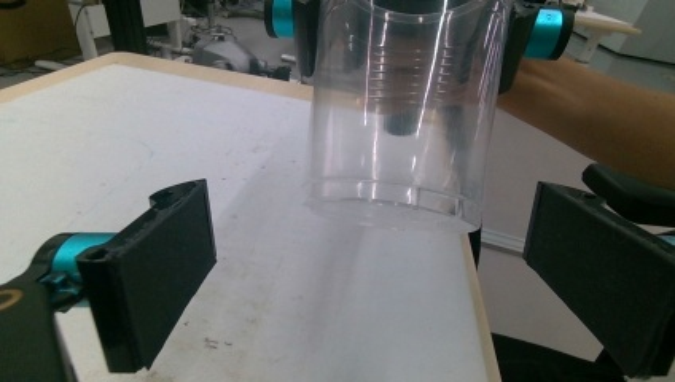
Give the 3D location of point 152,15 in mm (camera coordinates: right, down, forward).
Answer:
(-1205, -1142, 2223)

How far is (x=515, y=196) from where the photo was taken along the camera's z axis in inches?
63.94

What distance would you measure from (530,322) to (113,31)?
165.8 cm

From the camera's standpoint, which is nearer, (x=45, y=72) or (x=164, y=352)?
(x=164, y=352)

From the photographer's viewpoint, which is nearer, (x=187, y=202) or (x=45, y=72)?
(x=187, y=202)

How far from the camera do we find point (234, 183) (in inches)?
12.90

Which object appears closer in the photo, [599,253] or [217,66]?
[599,253]

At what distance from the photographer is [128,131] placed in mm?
376

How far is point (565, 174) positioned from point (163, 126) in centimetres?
210.3

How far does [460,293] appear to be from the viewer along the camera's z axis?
258 mm

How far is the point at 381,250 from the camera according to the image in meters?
0.284

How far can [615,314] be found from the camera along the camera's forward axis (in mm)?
69

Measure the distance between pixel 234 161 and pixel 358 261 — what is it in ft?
0.575

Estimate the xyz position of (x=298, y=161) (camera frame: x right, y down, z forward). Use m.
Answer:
(-0.043, -0.032, 0.380)

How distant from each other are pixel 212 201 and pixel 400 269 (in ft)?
0.560

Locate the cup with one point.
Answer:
(401, 112)

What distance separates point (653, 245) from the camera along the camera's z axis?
6.2 centimetres

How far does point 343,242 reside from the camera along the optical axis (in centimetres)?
28.6
